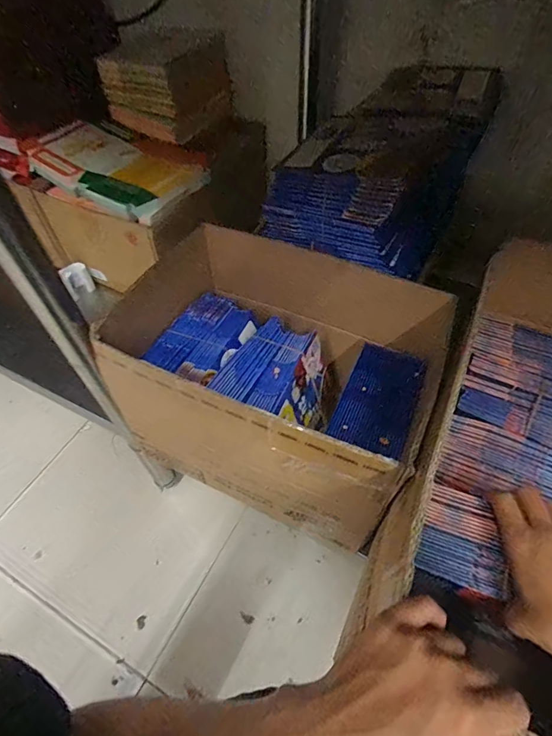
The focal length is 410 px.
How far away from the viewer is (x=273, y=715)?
223 millimetres

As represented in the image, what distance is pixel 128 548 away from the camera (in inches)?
28.18

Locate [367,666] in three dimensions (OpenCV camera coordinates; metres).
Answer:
(0.049, 0.158, 0.214)

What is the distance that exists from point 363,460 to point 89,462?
63.8cm

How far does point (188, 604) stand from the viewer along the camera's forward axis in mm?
658

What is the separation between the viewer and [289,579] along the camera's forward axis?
671 mm

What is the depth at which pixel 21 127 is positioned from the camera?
0.625 meters

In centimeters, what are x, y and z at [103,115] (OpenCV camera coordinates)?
(-32.0, -46.9, 76.7)

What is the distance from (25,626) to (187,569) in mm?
259

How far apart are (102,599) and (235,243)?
2.050 feet

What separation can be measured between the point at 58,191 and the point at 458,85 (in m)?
0.678

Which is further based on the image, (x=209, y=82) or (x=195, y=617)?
(x=209, y=82)

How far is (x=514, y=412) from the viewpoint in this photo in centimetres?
46.1

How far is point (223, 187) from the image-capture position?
0.834m

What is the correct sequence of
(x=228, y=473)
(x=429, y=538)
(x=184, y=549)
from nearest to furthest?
(x=429, y=538)
(x=228, y=473)
(x=184, y=549)

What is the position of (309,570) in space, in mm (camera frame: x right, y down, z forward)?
(55, 336, 674)

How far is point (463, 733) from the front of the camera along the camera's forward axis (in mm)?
191

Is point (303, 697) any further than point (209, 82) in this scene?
No

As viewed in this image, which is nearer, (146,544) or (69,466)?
(146,544)

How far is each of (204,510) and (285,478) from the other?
0.365m

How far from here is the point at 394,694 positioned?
0.203 metres

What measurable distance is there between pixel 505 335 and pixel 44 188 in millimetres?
775

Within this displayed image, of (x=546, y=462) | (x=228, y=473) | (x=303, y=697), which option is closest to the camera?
(x=303, y=697)
